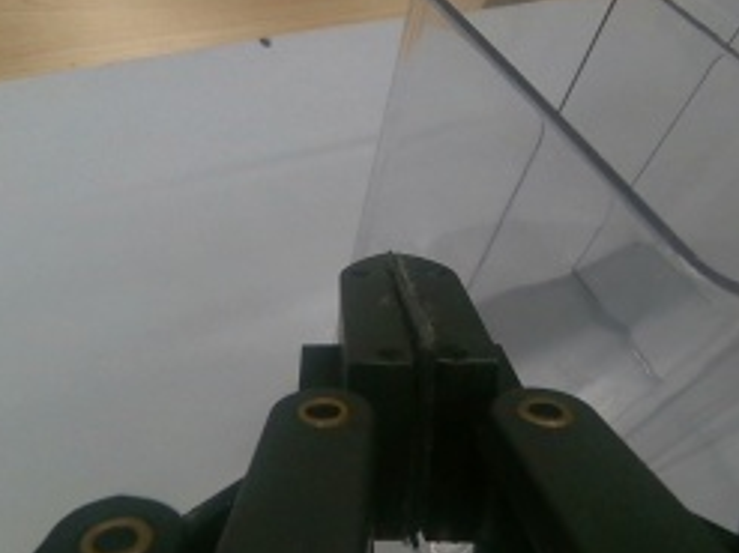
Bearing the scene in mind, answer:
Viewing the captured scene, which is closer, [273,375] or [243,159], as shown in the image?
[273,375]

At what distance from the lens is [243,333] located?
16.7 centimetres

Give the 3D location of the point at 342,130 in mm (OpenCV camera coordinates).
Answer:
(-10, -50, 225)

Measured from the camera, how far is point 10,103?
206 mm

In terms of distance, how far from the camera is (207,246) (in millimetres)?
183

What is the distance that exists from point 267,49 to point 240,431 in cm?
15.6

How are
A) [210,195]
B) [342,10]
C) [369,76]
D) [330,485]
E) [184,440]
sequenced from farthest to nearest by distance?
[342,10], [369,76], [210,195], [184,440], [330,485]

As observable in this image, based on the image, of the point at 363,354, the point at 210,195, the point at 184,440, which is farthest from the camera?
the point at 210,195

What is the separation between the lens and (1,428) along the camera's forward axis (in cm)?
14.0

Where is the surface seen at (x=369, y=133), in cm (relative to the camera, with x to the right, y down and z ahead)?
(0.0, -4.9, 22.7)

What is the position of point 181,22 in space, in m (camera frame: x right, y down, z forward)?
(-0.083, -0.112, 0.284)

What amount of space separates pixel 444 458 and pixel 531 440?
1.6 cm

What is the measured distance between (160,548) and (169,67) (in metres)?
0.209

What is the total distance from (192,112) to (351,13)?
0.127 m

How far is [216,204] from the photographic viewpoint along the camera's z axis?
0.194 meters

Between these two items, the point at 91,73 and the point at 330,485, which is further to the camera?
the point at 91,73

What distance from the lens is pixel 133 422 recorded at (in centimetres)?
14.7

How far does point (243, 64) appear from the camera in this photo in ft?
0.781

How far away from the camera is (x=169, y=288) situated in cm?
17.2

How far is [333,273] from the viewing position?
18.5cm

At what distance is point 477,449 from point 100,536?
4.5 centimetres

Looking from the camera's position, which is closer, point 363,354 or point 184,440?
point 363,354

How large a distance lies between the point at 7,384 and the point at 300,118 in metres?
0.128
